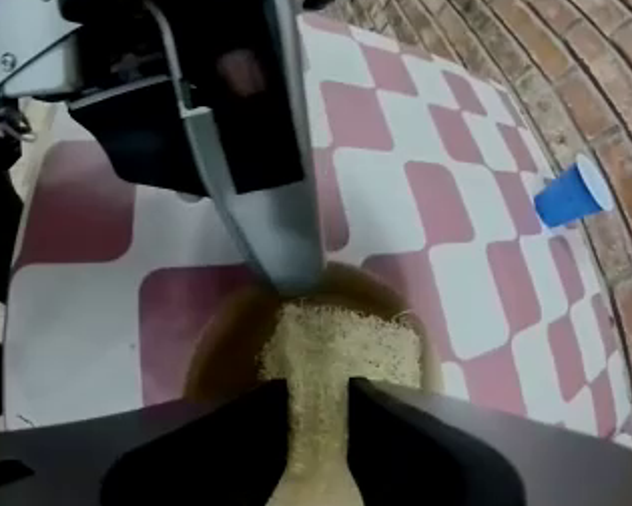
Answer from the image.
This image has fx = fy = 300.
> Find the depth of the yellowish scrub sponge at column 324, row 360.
12.6 cm from the camera.
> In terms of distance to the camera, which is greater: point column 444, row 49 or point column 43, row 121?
Point column 444, row 49 is farther.
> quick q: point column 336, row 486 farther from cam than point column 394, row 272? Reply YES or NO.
NO
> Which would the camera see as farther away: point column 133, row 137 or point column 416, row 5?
That's point column 416, row 5.
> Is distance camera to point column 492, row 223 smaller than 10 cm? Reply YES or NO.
NO
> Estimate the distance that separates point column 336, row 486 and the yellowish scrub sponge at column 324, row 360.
~5.0 cm
